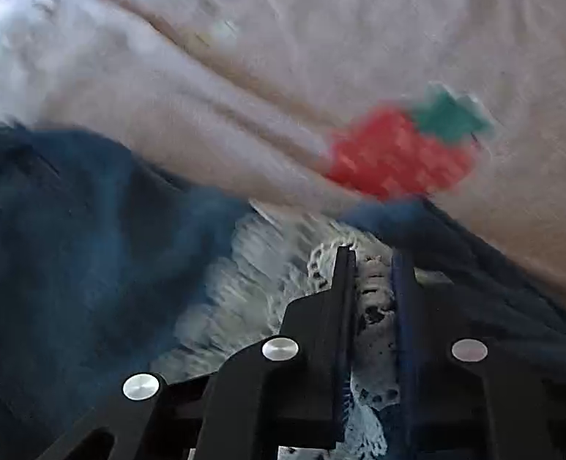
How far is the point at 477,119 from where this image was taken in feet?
0.558

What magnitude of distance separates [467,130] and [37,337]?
0.208 m

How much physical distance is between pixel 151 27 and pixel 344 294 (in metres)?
0.259

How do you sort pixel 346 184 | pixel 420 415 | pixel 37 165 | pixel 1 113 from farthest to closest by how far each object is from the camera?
pixel 1 113 > pixel 37 165 > pixel 346 184 > pixel 420 415

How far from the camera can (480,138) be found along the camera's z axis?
0.166 metres

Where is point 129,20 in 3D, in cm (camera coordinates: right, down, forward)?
(-12.1, -14.9, 29.6)

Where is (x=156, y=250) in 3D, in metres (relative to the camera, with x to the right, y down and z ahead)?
(-0.049, 0.009, 0.169)

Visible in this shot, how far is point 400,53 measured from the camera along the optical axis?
198mm

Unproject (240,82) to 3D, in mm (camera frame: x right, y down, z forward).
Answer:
(-24, -76, 227)

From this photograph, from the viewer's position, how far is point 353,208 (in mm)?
173

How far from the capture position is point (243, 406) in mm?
69

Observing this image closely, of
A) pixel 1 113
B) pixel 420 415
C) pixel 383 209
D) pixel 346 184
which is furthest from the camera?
pixel 1 113

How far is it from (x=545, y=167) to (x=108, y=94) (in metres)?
0.252

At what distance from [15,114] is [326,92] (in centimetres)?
24.9

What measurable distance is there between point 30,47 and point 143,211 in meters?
0.281

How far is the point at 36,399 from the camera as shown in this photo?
167mm

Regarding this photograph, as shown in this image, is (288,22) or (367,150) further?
(288,22)

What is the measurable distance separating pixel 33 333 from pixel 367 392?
6.04 inches

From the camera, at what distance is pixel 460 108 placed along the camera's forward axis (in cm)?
17.5

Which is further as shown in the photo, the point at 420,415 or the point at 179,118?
the point at 179,118

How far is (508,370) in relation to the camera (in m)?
0.069

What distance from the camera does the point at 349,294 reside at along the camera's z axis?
0.102 m

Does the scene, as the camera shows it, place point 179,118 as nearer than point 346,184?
No
